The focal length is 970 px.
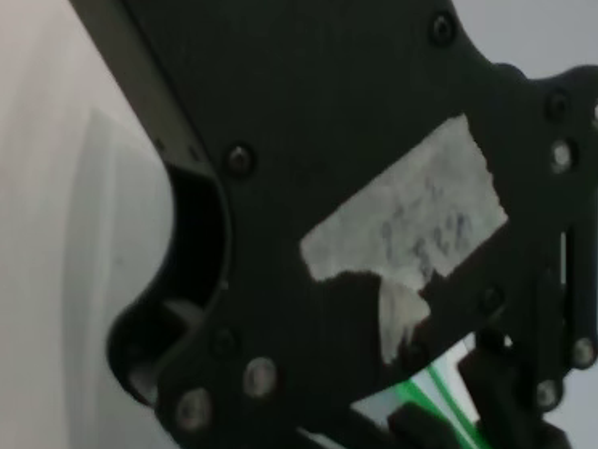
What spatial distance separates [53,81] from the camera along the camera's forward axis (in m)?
0.361

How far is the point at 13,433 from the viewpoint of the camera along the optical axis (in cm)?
27.2

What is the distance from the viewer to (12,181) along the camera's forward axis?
322mm

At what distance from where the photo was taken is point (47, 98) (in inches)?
13.95

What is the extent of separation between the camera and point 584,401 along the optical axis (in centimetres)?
45.1
